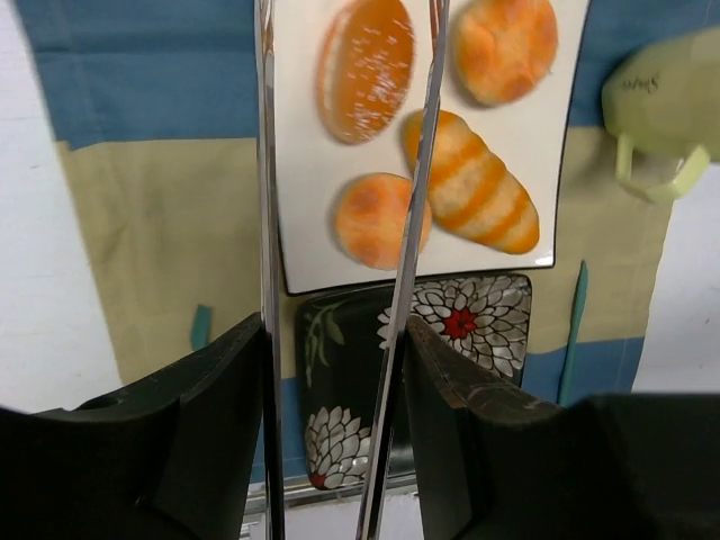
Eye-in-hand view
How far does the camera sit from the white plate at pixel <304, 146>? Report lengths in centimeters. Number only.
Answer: 29.1
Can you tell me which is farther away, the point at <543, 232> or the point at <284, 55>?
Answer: point at <543, 232>
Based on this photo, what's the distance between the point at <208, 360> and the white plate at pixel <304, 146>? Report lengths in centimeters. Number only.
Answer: 21.7
